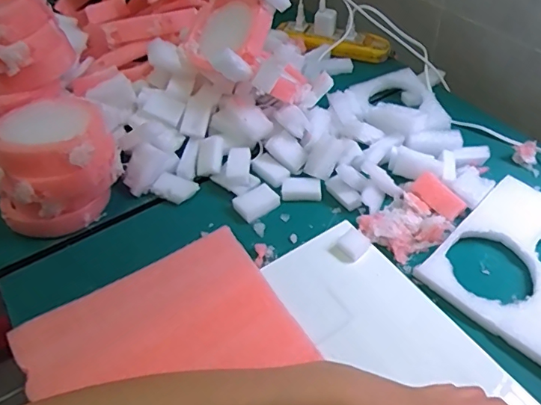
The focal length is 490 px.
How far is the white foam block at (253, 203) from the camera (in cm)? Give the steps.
Endpoints: (237, 213), (274, 191)
True span ≈ 4.7 cm
Apparent span = √((274 − 237)² + (213 − 191)²) = 43 px
Depth = focal length × true span ÷ apparent span = 490 × 4.7 ÷ 43 = 53.6 cm
